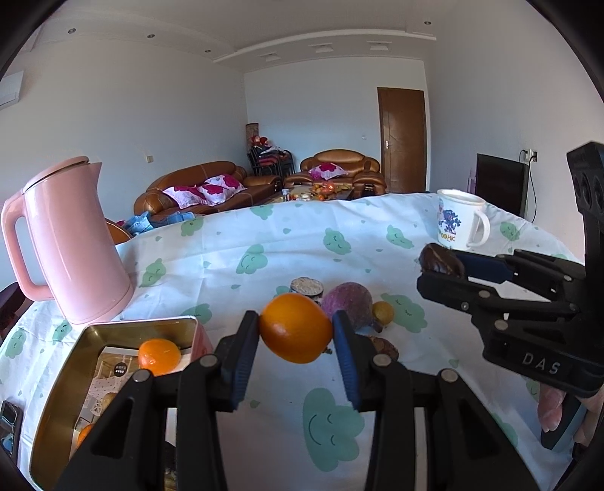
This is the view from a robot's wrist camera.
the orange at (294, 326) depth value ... 0.106 m
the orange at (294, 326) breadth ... 0.037 m
